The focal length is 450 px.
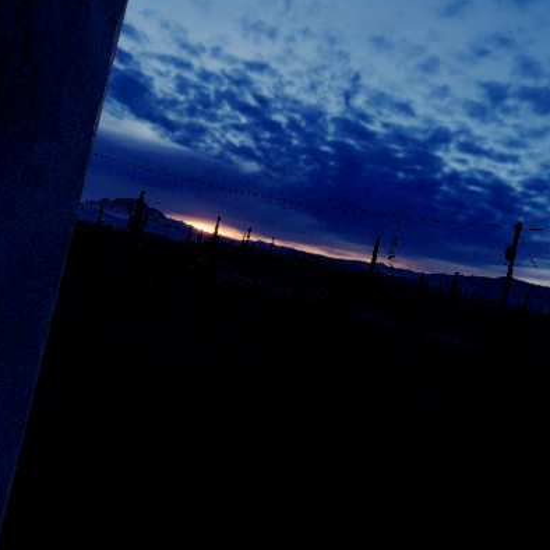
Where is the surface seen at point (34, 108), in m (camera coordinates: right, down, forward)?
(-0.52, -0.37, 1.00)

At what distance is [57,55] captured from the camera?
3.38ft

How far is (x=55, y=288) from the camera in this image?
51.3 inches

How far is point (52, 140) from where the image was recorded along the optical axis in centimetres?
110

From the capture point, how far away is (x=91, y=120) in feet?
4.15

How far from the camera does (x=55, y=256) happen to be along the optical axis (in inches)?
49.4

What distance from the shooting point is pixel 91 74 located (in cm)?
120

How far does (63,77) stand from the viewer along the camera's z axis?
3.53 ft

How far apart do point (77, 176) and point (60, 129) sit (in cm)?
17

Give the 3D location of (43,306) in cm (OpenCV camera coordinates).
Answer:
(-62, 8, 126)

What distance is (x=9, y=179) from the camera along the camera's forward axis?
97 centimetres

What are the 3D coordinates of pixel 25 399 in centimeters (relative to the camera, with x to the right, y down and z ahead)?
(-68, 34, 130)

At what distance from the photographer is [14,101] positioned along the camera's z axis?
36.4 inches
